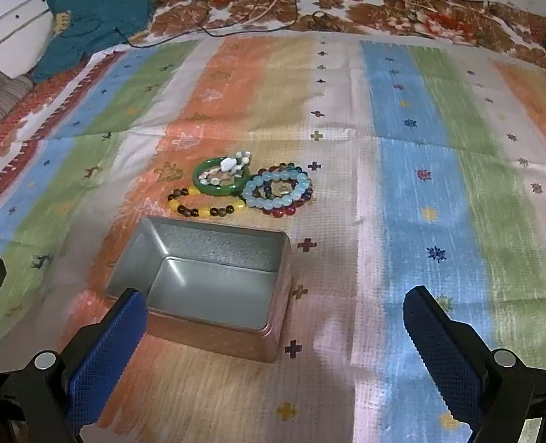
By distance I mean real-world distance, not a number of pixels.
<question>how far the spot at (415, 55) from the spot at (439, 152)</question>
<answer>34.5 cm</answer>
<question>How much extra distance from the camera does the spot at (49, 30) have compared with the spot at (244, 288)?</question>
<answer>53.5 cm</answer>
<question>The spot at (415, 55) is how far from the camera?</question>
<answer>59.7 cm</answer>
<question>Given 20 cm, is the spot at (439, 152) nearer the camera than that? Answer yes or no.</question>
<answer>no</answer>
<question>How far away from the viewer does the spot at (202, 155) sit?</question>
<answer>43.6 cm</answer>
<question>Which of the two, the spot at (195, 81) or the spot at (231, 222), is further from the camera?</question>
<answer>the spot at (195, 81)</answer>
<question>what's the real distance the spot at (231, 222) to the spot at (202, 155)</question>
<answer>12.6 cm</answer>
